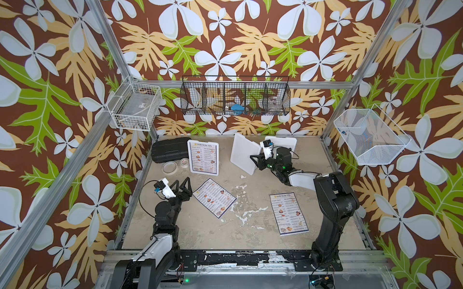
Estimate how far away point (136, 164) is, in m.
1.05
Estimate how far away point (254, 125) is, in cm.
120.3
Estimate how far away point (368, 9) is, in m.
0.72
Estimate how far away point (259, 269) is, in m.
0.74
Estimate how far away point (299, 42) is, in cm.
80.7
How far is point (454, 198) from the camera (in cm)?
52.2
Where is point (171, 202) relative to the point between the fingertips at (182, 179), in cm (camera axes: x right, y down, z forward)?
-2.2, 8.2, -9.6
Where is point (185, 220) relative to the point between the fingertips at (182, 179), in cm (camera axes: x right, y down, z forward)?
-0.2, 21.7, 6.5
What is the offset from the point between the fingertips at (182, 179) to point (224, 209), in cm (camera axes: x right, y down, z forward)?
19.3, 16.8, 8.2
